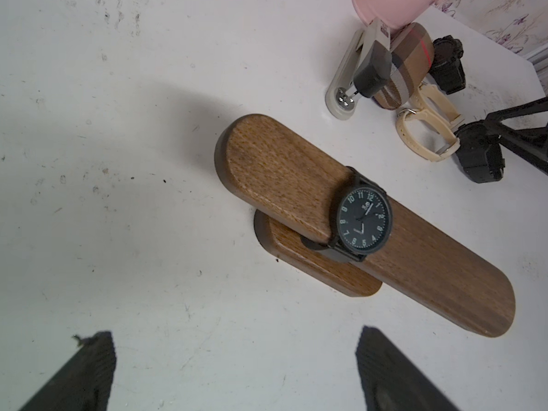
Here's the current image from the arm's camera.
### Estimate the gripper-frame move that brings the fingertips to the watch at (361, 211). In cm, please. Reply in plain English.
The hand-frame displacement from the fingertips to the watch at (361, 211) is 8 cm to the right, 2 cm down and 10 cm forward.

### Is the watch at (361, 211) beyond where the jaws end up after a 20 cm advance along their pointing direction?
no

